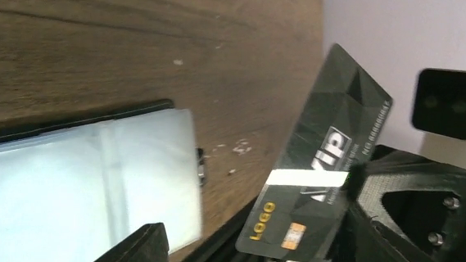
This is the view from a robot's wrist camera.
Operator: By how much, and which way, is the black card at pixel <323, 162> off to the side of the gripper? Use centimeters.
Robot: Right 2.5 cm.
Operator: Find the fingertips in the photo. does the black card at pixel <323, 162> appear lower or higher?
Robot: Higher.
